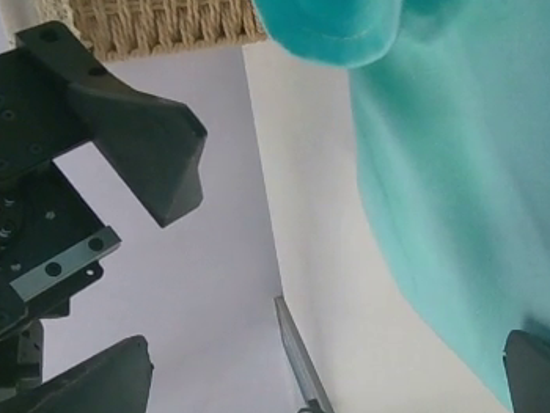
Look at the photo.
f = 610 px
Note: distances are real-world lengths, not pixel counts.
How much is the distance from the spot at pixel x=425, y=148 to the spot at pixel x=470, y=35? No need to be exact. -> ~39mm
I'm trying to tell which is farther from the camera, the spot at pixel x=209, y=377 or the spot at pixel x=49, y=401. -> the spot at pixel x=209, y=377
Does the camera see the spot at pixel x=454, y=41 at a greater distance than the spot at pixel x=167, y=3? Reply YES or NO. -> NO
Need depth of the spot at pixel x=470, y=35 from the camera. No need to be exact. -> ~137mm
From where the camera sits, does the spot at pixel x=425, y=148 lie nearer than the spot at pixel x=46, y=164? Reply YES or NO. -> YES
